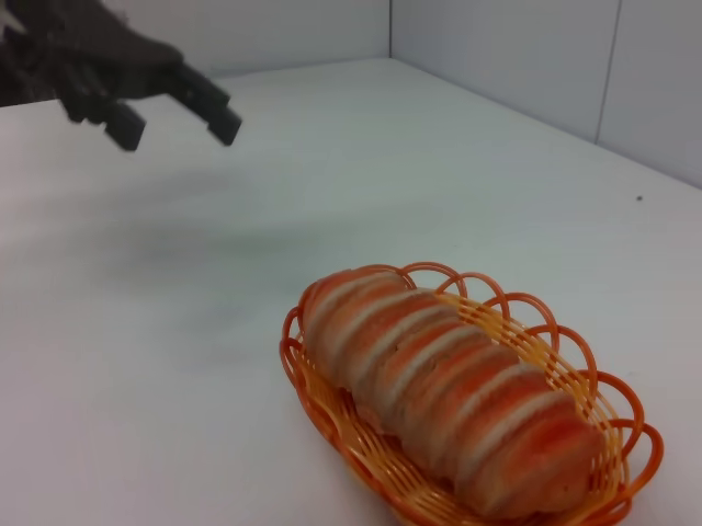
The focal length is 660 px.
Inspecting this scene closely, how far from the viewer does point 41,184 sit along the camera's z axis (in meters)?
0.581

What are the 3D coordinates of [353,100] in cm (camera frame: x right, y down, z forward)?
(-0.6, -19.4, 78.3)

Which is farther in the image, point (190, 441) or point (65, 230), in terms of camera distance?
point (65, 230)

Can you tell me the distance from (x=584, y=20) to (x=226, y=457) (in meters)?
0.511

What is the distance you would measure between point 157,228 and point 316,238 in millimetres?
123

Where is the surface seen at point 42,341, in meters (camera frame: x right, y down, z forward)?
(-0.178, 0.043, 0.378)

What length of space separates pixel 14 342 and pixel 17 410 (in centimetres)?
6.2

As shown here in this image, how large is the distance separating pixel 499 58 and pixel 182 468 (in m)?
0.591

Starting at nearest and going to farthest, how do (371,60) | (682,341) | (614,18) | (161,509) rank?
1. (161,509)
2. (682,341)
3. (614,18)
4. (371,60)

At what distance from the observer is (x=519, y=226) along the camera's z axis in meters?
0.487

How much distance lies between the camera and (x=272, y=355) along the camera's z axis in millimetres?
361

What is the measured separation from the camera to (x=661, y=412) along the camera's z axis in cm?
31.4

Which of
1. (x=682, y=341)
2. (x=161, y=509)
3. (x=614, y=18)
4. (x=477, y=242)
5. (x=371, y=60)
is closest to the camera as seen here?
(x=161, y=509)

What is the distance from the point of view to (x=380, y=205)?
1.723ft

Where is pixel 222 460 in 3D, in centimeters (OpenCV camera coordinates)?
(-6.0, 8.7, 29.6)

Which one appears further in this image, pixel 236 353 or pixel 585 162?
pixel 585 162

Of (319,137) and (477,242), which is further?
(319,137)

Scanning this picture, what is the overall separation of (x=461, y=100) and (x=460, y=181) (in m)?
0.242

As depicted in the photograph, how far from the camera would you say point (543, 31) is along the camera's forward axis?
66.1 centimetres

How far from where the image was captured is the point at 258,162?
0.615 m

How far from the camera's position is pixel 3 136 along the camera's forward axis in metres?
0.700

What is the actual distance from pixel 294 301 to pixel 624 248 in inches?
8.93

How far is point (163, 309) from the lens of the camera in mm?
404
